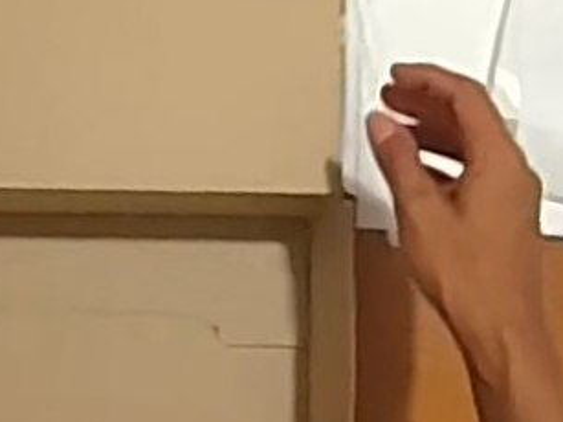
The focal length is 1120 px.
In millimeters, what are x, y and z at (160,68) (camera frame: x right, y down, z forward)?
(-75, -88, 695)

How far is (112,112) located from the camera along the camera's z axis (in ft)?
2.266

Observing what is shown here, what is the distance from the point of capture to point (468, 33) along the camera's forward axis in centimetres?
76.2

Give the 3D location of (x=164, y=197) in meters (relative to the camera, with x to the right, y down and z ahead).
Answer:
(-0.074, -0.009, 0.708)

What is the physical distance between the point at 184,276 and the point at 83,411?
11.1cm

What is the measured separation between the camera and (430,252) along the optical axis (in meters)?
0.541

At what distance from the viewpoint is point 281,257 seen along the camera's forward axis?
73.5 centimetres

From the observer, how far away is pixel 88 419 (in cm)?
72.8

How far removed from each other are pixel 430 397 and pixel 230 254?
0.513ft

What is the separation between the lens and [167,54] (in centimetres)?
69.4

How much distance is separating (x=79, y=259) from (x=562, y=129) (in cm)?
32.1

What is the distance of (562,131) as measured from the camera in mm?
757

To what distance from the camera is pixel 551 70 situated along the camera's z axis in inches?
29.94

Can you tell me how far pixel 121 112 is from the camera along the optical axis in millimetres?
693

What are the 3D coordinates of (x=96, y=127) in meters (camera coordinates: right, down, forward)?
(-0.115, -0.052, 0.688)
